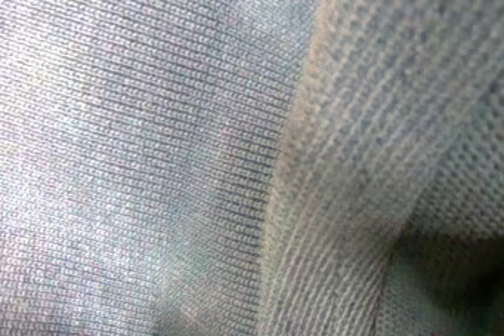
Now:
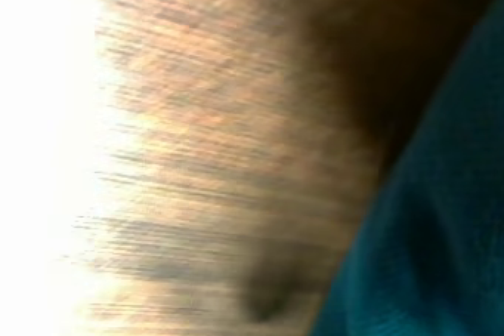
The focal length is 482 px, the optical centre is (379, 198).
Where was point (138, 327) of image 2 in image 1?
out of view
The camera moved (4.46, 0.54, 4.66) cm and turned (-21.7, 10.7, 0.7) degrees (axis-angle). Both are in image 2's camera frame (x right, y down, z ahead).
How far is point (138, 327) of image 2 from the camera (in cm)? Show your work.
In image 1: out of view, so can't triangulate
Estimated depth ≈ 9.9 cm
